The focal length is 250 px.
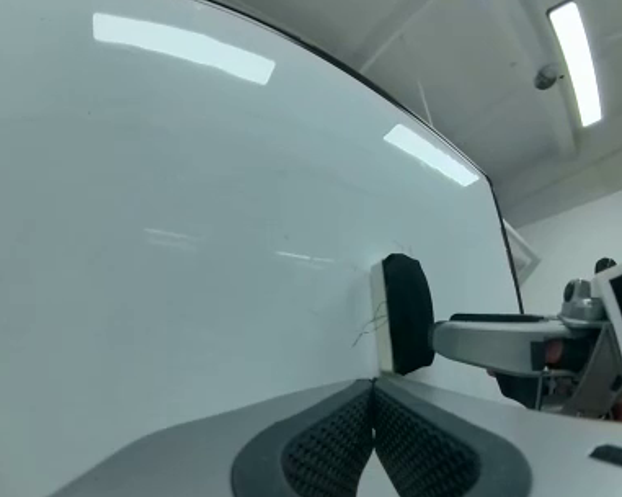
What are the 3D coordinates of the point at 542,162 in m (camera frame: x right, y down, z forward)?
(3.027, -1.265, 2.314)

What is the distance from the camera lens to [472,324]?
5.66 inches

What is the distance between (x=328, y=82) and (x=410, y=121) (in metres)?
0.196

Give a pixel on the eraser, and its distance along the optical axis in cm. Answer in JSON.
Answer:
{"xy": [405, 317], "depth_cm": 21.1}

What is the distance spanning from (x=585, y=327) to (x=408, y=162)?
350mm

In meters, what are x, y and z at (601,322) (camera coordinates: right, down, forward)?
(0.174, 0.044, 0.080)

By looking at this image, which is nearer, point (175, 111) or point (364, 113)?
point (175, 111)

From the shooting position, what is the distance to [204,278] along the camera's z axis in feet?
0.596

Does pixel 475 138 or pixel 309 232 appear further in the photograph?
pixel 475 138

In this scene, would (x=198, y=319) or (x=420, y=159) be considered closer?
(x=198, y=319)

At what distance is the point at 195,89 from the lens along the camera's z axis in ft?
0.749

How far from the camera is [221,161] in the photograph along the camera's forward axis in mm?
219

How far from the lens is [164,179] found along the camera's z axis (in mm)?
190

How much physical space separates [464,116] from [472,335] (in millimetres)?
2763

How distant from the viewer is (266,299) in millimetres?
197

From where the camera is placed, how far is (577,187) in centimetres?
188.3

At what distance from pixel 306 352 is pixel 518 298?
0.589 metres

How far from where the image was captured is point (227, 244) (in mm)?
198
